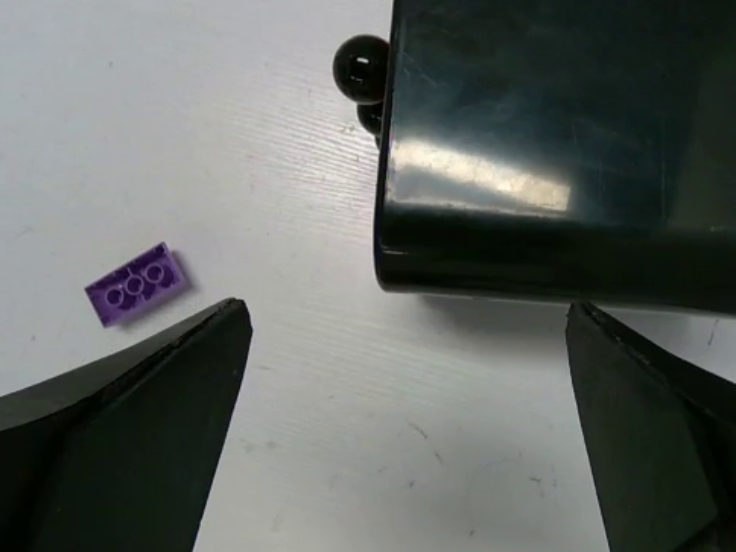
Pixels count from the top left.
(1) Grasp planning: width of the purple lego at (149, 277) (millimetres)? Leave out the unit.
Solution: 36
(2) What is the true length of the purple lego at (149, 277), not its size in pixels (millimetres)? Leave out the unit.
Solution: 62
